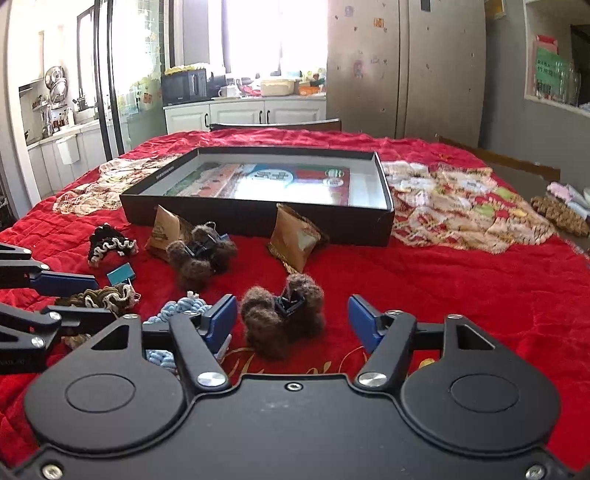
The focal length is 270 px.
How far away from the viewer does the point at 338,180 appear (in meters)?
0.395

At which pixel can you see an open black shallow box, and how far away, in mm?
(258, 218), 270 mm

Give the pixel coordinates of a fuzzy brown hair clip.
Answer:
(284, 318)

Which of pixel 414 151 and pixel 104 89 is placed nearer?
pixel 414 151

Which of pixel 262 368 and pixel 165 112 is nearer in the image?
pixel 262 368

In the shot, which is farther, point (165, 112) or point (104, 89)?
point (165, 112)

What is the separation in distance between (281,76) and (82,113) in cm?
269.7

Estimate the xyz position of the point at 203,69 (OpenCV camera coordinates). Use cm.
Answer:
(-68.3, -124.3, 174.8)

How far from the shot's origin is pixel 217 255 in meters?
0.223

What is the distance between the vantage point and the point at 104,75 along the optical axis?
4.440ft

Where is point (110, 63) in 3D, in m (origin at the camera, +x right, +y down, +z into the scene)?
(-1.292, -1.192, 1.338)

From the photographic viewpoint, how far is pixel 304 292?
14.2 centimetres

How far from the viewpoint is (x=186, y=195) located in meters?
0.368

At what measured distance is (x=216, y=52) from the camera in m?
2.009

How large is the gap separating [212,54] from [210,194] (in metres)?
2.310

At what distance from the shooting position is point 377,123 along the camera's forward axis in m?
1.374

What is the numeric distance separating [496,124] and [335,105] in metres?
0.924

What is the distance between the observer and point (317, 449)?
0.120 feet

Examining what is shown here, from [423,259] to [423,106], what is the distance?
1369mm
